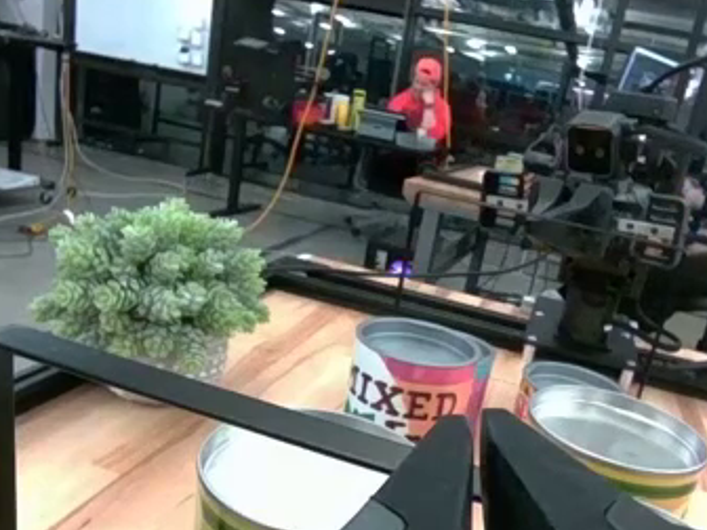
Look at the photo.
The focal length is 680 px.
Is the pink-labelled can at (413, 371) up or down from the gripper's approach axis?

down

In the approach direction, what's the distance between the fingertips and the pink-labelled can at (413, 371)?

142 mm

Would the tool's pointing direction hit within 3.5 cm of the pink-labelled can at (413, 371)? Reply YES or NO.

NO

